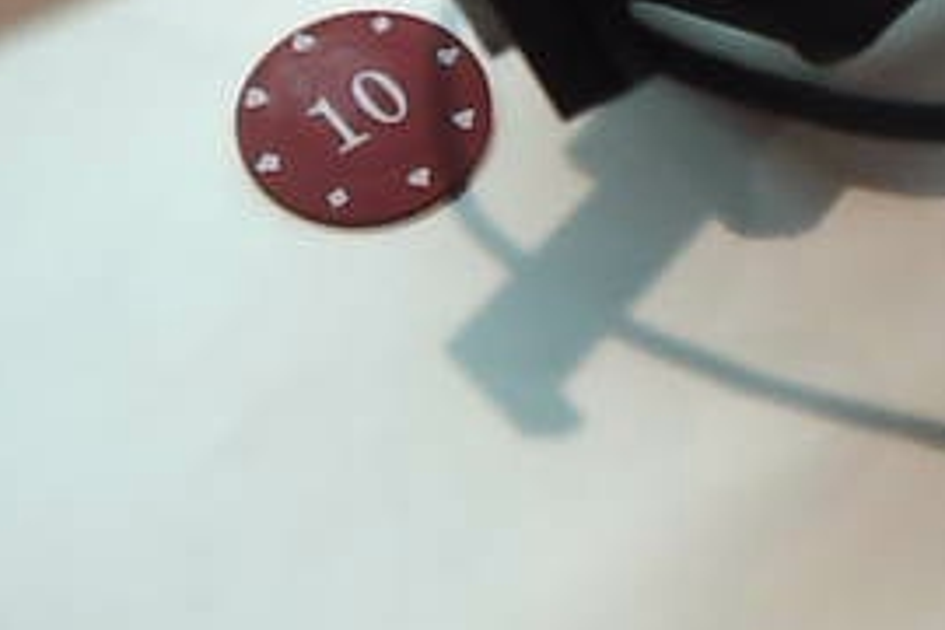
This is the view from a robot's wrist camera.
What width must the gripper clear to close on the dark red chip?
Close to 3.8 centimetres.

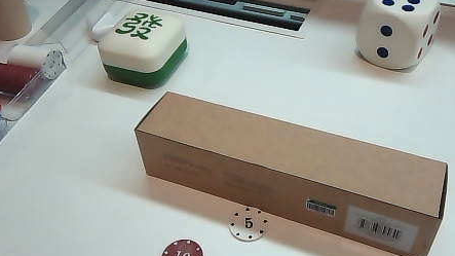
What width must the gripper clear to close on the box located at x=373, y=194?
Close to 8.8 centimetres.

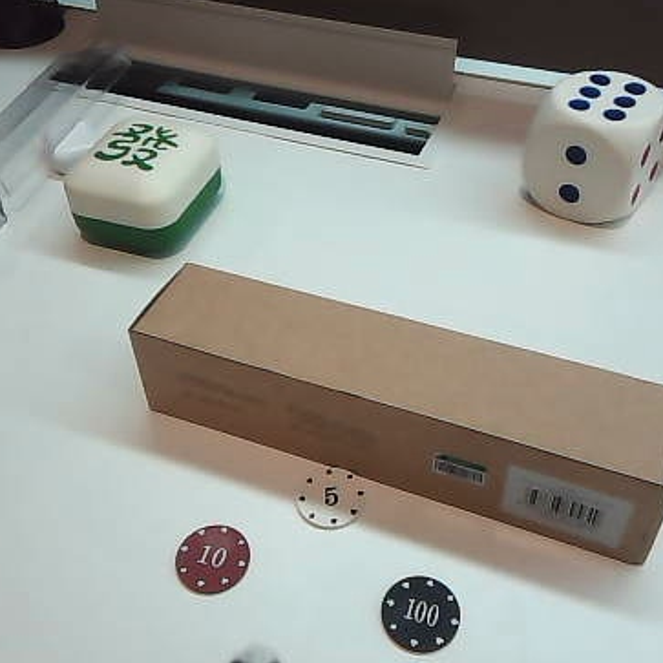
What width must the gripper clear to close on the black chip located at x=420, y=609?
Close to 3.8 centimetres.

